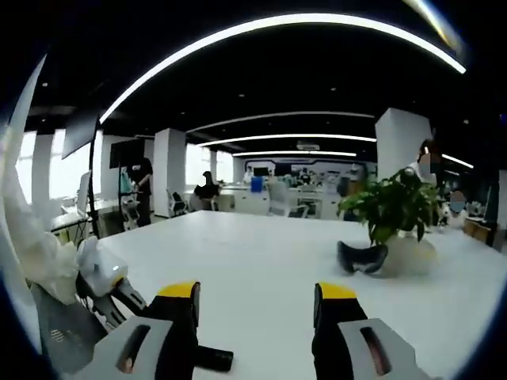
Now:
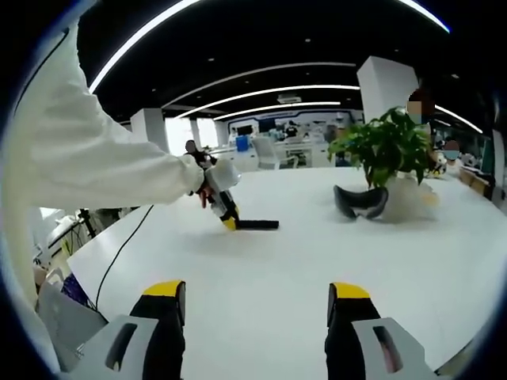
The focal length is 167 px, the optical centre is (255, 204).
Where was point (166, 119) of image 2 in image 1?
[188, 145]
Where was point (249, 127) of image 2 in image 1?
[266, 169]
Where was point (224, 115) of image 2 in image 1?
[244, 153]
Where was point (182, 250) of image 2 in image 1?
[187, 277]
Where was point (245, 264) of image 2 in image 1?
[245, 301]
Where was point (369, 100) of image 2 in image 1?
[384, 153]
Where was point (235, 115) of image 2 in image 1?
[254, 155]
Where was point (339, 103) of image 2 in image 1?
[355, 154]
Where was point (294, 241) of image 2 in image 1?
[294, 287]
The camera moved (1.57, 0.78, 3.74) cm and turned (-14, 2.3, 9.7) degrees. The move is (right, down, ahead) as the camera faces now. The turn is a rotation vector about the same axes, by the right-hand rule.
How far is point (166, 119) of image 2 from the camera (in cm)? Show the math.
In image 1: (188, 145)
Lens distortion: too large to triangulate
Depth by eye ≈ 397.1 cm
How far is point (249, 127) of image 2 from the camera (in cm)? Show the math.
In image 1: (266, 169)
Lens distortion: too large to triangulate
Depth by eye ≈ 449.1 cm
